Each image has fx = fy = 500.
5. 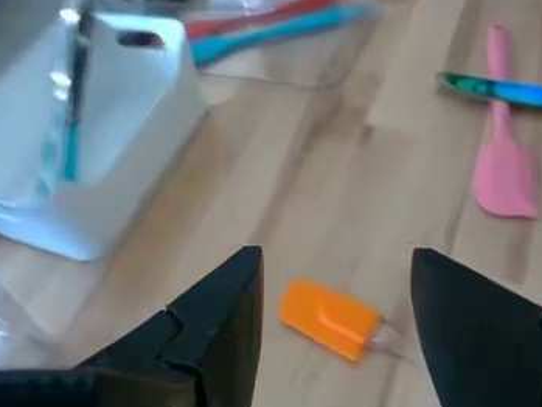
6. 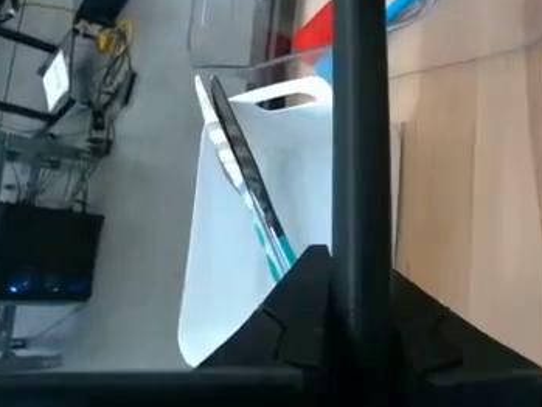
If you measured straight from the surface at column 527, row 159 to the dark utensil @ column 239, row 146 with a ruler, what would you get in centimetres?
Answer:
19.5
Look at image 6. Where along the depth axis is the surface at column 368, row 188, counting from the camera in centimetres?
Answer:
7.0
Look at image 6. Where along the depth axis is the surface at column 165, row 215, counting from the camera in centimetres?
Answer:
226.1
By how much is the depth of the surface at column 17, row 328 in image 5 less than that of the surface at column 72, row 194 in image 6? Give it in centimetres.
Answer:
258.5
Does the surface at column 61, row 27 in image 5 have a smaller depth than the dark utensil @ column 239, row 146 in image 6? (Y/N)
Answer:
N
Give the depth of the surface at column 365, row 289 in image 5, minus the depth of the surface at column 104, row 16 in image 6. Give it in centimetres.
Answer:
-264.4
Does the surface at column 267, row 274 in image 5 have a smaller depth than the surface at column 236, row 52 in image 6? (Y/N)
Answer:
Y
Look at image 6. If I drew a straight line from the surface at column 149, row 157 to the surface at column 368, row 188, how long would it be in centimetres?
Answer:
246.4
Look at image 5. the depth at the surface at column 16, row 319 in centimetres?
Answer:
36.1
